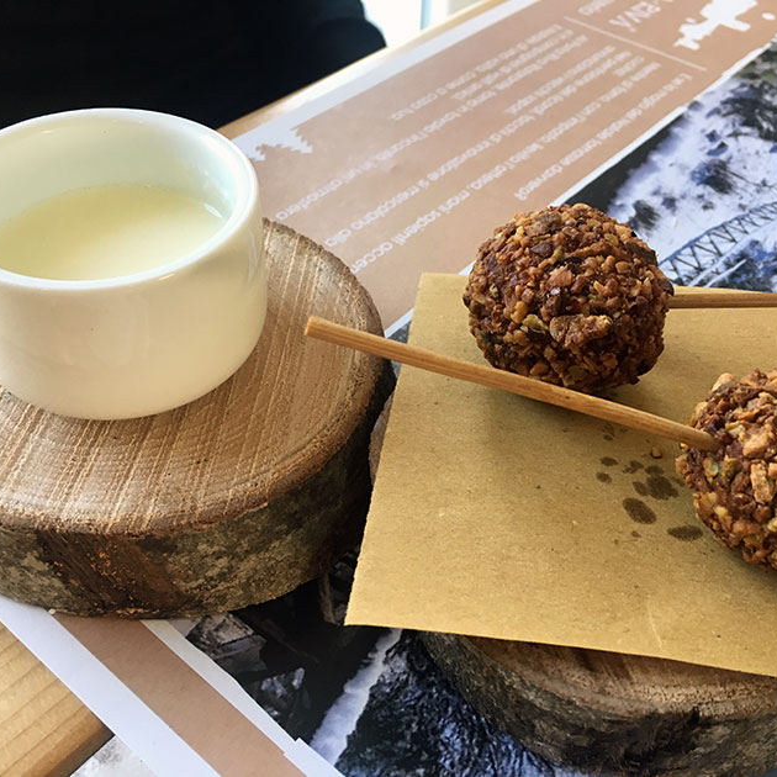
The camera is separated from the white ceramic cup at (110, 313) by 231 millimetres.
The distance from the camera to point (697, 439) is 239 millimetres.
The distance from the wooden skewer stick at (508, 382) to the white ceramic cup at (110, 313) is 73 millimetres.
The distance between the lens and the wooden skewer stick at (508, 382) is 240 millimetres.
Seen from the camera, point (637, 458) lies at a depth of 263 millimetres.
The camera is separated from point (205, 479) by 246 millimetres.
